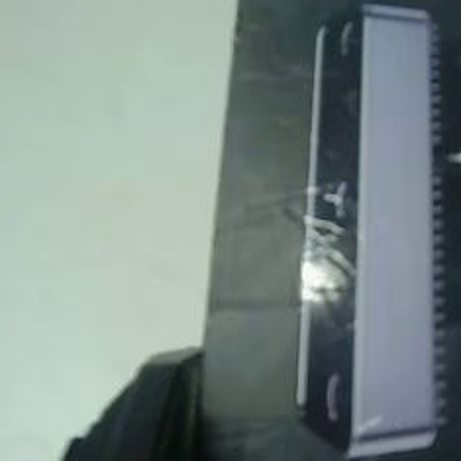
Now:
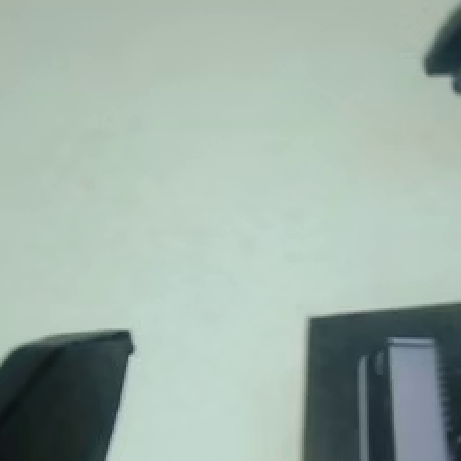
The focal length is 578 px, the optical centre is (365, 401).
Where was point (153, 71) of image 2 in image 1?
out of view
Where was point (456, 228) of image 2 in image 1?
out of view
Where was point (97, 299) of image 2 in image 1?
out of view
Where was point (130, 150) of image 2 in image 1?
out of view
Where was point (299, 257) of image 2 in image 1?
out of view
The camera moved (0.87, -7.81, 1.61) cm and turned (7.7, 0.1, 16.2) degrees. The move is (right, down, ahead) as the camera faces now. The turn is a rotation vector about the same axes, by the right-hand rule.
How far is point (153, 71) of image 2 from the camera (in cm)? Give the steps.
Match in image 1: out of view, so can't triangulate
Depth by eye ≈ 35.2 cm
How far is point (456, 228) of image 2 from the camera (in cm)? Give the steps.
Match in image 1: out of view, so can't triangulate
Depth by eye ≈ 23.5 cm
